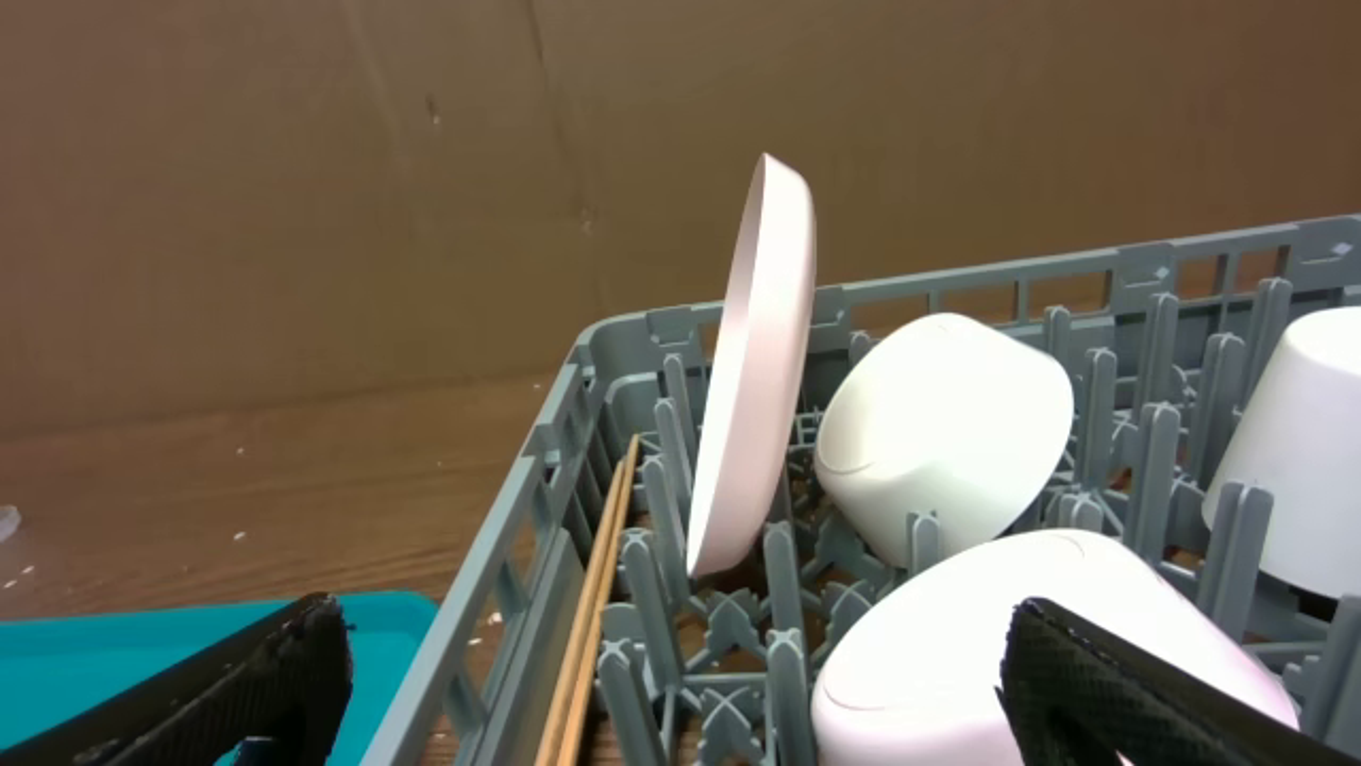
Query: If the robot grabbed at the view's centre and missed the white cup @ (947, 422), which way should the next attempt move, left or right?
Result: right
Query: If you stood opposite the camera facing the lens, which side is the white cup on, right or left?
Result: left
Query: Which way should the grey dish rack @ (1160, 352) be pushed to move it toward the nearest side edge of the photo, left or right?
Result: right
